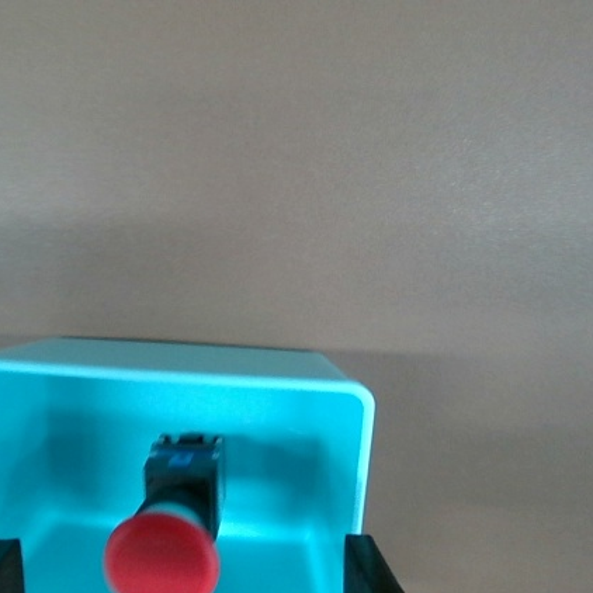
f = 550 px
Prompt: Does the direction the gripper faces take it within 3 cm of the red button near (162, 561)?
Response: yes

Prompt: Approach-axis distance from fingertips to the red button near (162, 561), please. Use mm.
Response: 14

